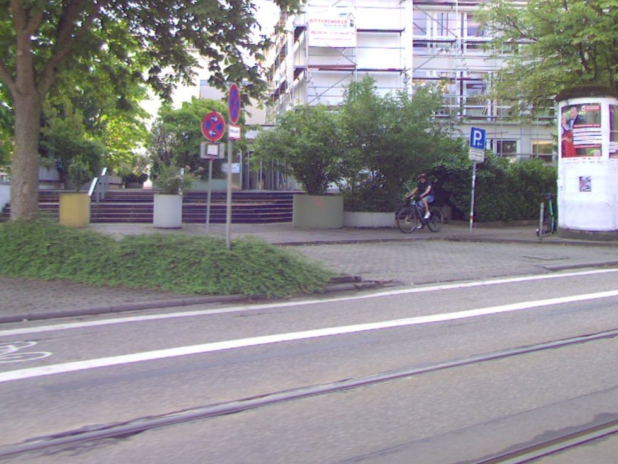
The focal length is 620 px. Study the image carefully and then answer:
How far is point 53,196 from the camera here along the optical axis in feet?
74.9

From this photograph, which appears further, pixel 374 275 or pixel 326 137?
pixel 326 137

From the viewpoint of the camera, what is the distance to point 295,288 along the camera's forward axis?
9544 mm

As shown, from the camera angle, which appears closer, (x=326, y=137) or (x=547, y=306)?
(x=547, y=306)

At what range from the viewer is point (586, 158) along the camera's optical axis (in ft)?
64.3

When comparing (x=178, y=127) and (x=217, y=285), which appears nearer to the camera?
(x=217, y=285)

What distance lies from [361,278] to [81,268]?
4.54 m

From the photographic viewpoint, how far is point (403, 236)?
17.6 metres

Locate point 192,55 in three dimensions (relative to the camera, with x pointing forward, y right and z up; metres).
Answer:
(15.01, -2.91, 4.21)

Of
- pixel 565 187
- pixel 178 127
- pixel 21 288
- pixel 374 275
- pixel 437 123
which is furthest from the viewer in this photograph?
pixel 178 127

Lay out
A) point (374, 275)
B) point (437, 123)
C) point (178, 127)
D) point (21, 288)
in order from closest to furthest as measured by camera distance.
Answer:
point (21, 288)
point (374, 275)
point (437, 123)
point (178, 127)

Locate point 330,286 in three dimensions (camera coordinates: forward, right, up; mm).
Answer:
(9902, 301, -813)

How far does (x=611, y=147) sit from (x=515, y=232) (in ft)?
11.6

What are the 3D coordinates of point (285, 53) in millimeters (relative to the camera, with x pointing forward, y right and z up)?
(12650, -486, 3542)

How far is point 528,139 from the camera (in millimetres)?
37554

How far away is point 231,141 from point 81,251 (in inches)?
651

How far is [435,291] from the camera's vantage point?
982cm

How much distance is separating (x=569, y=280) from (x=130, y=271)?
24.1 ft

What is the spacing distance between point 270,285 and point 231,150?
1800 cm

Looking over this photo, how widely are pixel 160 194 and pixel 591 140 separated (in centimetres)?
1513

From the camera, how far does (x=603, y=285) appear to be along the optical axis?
35.2ft

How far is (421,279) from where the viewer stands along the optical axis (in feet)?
36.1

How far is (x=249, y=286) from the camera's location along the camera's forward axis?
9.39 metres
